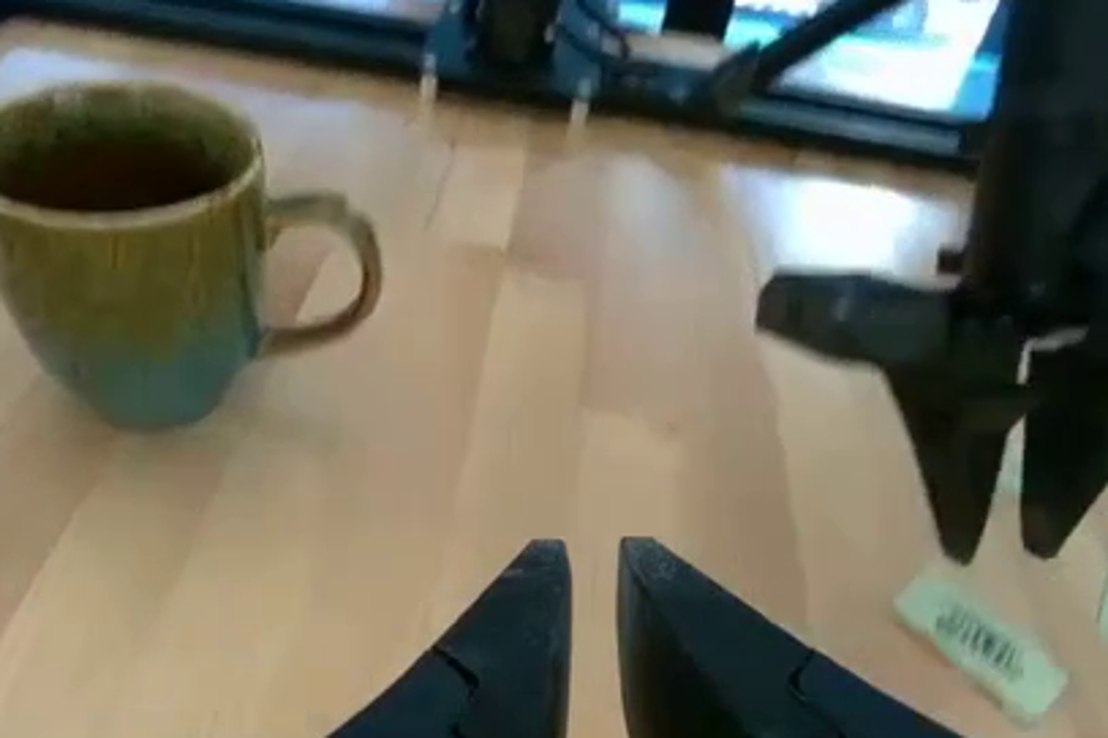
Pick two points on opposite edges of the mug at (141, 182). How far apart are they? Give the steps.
Physical size ≈ 12.1 cm
Edges: (84, 83), (244, 362)
Size in pixels = √((244 - 84)² + (362 - 83)²) = 322 px
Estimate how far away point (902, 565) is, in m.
0.36
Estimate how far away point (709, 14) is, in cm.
98.3
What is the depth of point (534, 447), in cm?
38.4
